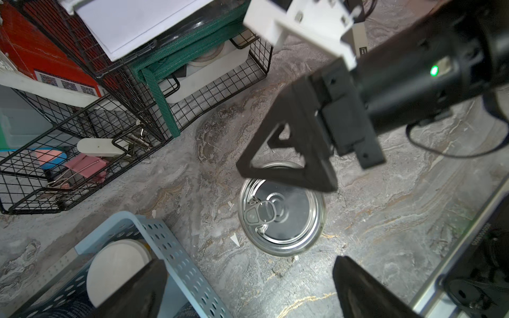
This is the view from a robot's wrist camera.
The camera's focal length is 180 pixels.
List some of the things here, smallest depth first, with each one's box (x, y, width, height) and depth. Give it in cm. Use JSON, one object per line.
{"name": "white paper", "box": [75, 0, 137, 61], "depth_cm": 14.3}
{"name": "white round lid container", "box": [86, 239, 65, 68], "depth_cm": 18.7}
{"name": "blue plastic basket", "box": [0, 211, 231, 107], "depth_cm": 18.9}
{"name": "green zipper pouch", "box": [130, 1, 119, 137], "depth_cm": 19.8}

